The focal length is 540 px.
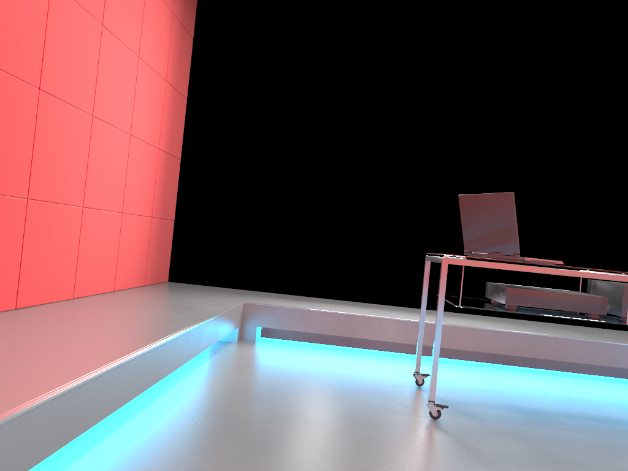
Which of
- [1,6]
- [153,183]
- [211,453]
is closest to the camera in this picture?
[211,453]

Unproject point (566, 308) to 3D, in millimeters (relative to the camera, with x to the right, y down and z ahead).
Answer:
(1105, 321, 2382)

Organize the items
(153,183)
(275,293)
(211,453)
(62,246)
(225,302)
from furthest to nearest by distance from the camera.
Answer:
(275,293) → (153,183) → (225,302) → (62,246) → (211,453)

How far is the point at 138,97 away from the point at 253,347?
5.79 ft

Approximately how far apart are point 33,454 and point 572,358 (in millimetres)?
3136

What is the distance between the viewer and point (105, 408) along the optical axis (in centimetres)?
161

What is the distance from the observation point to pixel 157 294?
3.51 metres

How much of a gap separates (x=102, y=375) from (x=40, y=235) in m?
1.29

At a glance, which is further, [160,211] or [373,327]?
[160,211]

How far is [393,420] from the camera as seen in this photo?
220 cm

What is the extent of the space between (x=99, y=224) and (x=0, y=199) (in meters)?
0.90

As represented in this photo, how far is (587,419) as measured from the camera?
98.5 inches

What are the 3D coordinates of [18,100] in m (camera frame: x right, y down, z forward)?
(-1.26, -0.57, 2.32)

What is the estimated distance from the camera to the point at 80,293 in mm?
3011

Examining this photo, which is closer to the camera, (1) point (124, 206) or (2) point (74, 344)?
(2) point (74, 344)

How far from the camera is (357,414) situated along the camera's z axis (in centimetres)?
223

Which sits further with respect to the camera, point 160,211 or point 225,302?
point 160,211

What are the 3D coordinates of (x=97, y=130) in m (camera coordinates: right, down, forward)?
(-1.20, -0.59, 3.03)

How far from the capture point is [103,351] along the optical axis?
1815mm

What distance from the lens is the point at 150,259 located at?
4.00m

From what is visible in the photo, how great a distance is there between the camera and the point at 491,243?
2.42 meters

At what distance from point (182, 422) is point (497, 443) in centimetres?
117

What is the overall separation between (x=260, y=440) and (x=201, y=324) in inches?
33.9
